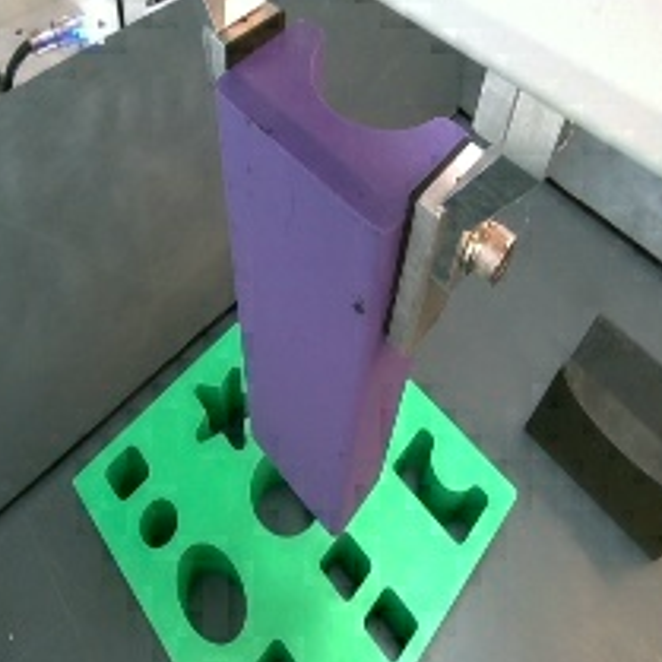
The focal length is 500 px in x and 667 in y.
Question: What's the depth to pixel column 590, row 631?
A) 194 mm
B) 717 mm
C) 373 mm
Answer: C) 373 mm

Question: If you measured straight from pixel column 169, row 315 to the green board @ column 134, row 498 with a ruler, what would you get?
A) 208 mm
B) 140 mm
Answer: B) 140 mm

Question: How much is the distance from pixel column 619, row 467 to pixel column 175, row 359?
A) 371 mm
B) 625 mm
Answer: A) 371 mm

